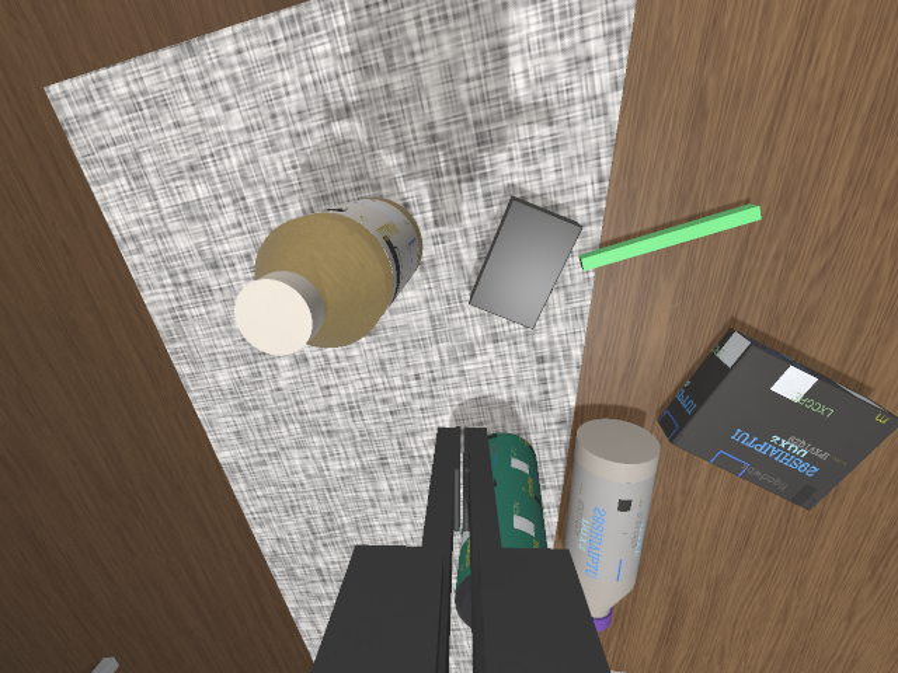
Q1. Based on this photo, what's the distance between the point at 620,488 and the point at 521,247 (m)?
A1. 0.170

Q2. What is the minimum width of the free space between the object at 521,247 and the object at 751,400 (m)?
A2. 0.121

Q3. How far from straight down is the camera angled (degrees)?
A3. 22

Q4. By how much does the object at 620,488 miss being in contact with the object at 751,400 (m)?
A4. 0.007

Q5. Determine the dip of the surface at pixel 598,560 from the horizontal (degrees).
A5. 19

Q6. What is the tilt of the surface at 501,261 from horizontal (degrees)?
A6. 0

